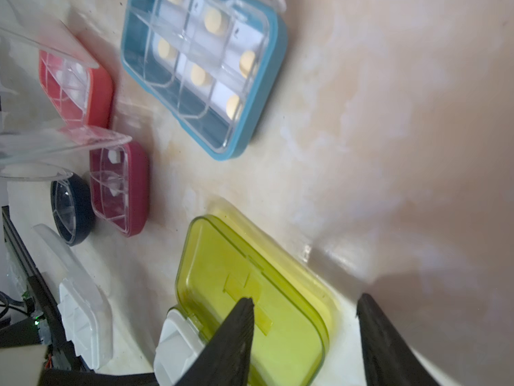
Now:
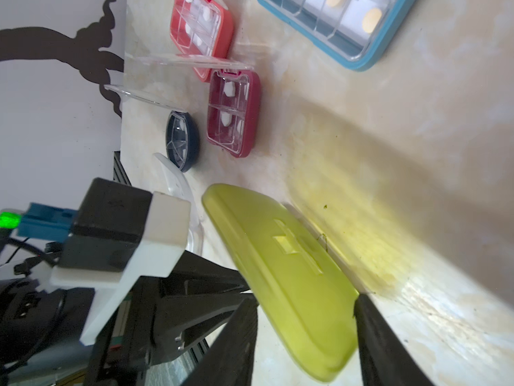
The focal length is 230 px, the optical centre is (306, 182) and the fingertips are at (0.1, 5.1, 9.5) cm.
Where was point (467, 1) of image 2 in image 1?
[317, 96]
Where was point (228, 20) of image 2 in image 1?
[101, 80]
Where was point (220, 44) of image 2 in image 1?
[95, 105]
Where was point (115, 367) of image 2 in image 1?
out of view
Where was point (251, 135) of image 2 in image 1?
[141, 210]
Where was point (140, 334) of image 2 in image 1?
out of view
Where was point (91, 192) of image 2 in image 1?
out of view
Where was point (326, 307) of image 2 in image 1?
out of view
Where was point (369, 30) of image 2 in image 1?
[230, 119]
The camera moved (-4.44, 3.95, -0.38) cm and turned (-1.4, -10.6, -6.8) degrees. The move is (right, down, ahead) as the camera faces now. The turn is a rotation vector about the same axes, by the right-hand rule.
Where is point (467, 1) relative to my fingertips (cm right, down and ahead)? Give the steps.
Same point in image 1: (317, 96)
Lens distortion: small
Corrected for the turn = (317, 96) rotated by (1.4, 10.6, 6.8) degrees = (372, 91)
Shift in x = 372 - 467 = -95 px
Pixels from centre = 372 - 306 = 66 px
Depth = (focal length × move right - pixels from centre × move ahead) / shift = (230 × (-4.44) - 66 × (-0.38)) / (-95) = (-1021.2 - (-25.08)) / (-95) = -996.12 / (-95) = 10.5 cm
Right of the camera ≈ 7.4 cm
Down from the camera ≈ -7.7 cm
Offset = (right, down, depth) - fingertips = (7.4, -7.7, 10.5) - (0.1, 5.1, 9.5) = (7.3, -12.8, 1.0) cm
Is that point where the fingertips would close? no
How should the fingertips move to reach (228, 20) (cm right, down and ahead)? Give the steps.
Same point in image 1: (101, 80)
Lens distortion: small
Corrected for the turn = (101, 80) rotated by (1.4, 10.6, 6.8) degrees = (177, 68)
Shift in x = 177 - 228 = -51 px
Pixels from centre = 177 - 306 = -129 px
Depth = (focal length × move right - pixels from centre × move ahead) / shift = (230 × (-4.44) - (-129) × (-0.38)) / (-51) = (-1021.2 - 49.02) / (-51) = -1070.22 / (-51) = 21.0 cm
Right of the camera ≈ -7.2 cm
Down from the camera ≈ -13.8 cm
Offset = (right, down, depth) - fingertips = (-7.2, -13.8, 21.0) - (0.1, 5.1, 9.5) = (-7.3, -18.9, 11.5) cm
Is that point where the fingertips would close? no
